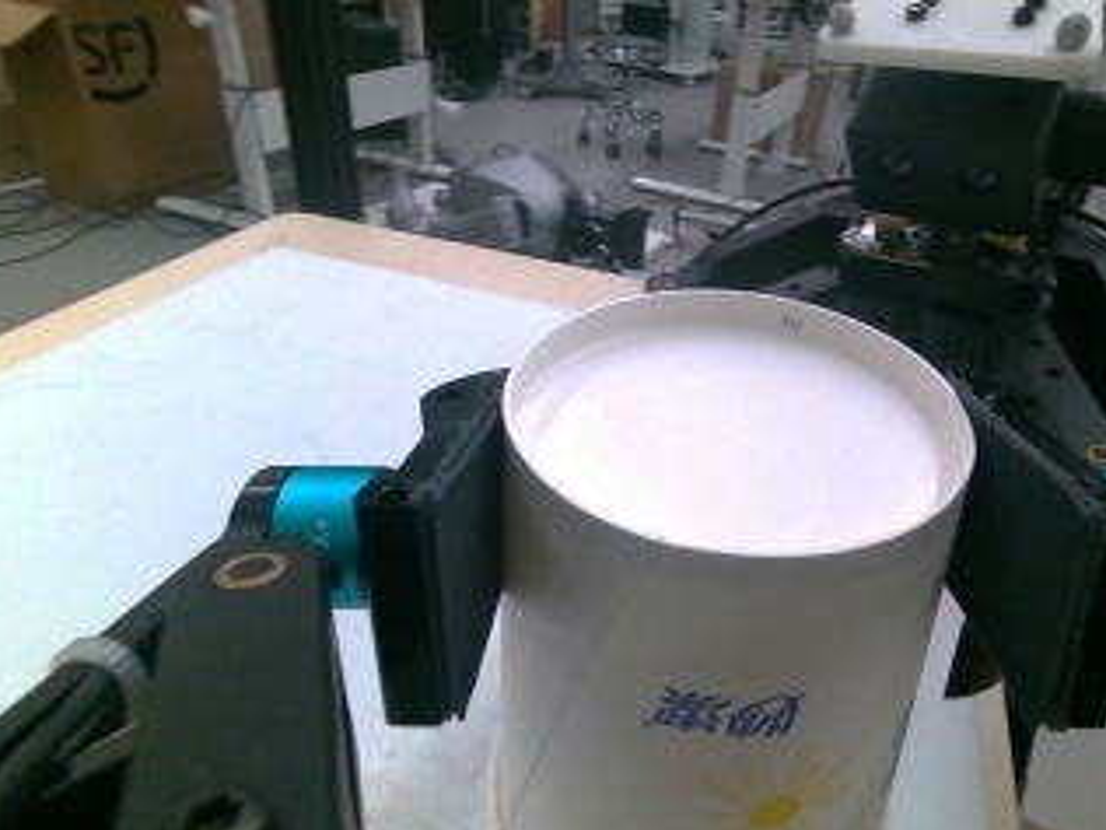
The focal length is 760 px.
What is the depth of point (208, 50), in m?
2.21
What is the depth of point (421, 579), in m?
0.07
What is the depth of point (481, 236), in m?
1.95
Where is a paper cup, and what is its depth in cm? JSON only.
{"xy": [740, 460], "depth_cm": 8.7}
